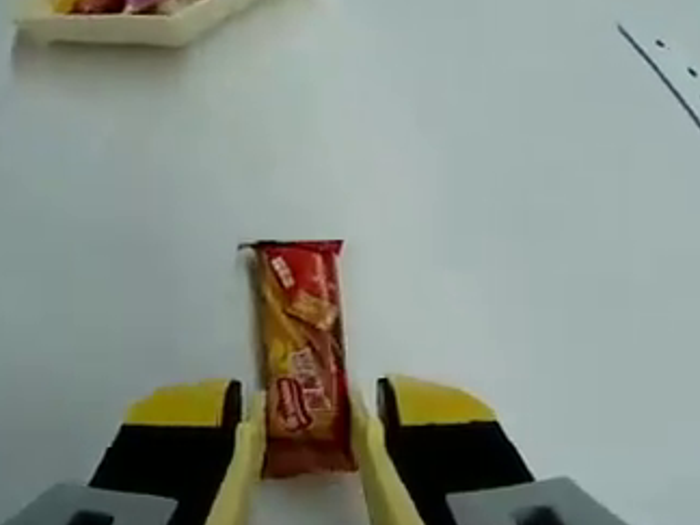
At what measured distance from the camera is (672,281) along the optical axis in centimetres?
17.8

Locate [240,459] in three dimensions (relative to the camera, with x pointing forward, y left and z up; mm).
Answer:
(81, 20, -39)

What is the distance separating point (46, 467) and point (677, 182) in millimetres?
320

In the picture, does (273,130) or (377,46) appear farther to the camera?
(377,46)

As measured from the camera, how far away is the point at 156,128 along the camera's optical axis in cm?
19.2

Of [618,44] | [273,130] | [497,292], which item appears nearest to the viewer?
[497,292]

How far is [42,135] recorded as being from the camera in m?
0.186

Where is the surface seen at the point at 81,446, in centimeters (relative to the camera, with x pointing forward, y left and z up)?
(13.3, 9.2, -7.0)

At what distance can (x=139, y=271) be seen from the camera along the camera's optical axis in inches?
6.43

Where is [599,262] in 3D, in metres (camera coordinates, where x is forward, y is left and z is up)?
(0.180, -0.109, -0.004)

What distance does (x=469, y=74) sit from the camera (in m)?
0.223

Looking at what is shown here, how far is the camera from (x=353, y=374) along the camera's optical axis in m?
0.155

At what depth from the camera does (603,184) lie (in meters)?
0.198

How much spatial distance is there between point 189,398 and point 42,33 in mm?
235

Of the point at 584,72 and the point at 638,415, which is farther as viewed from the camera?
the point at 584,72

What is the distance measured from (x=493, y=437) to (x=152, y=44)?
0.236 meters

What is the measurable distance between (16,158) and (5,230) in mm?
42

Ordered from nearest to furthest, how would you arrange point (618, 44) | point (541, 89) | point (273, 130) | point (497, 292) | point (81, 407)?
point (81, 407)
point (497, 292)
point (273, 130)
point (541, 89)
point (618, 44)

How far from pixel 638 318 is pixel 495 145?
104 mm

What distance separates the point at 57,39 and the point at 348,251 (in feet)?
0.745

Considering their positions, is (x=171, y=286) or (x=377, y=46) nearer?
(x=171, y=286)

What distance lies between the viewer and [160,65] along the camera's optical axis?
210 millimetres

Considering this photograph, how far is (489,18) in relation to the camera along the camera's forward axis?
0.249 metres
